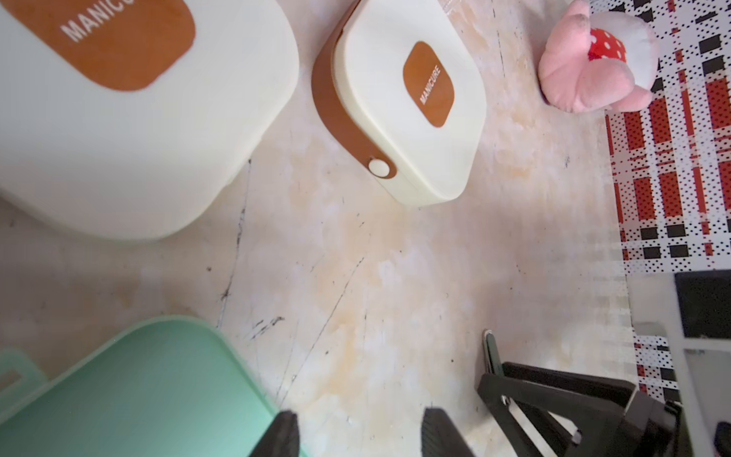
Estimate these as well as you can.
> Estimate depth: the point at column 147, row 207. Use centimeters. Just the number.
9
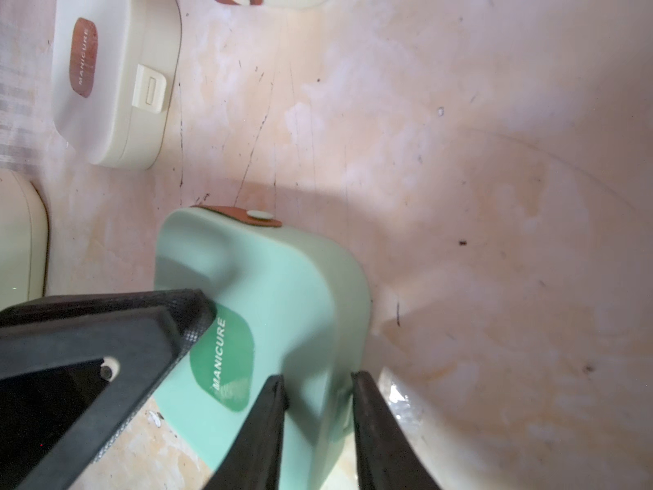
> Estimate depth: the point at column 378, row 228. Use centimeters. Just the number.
11
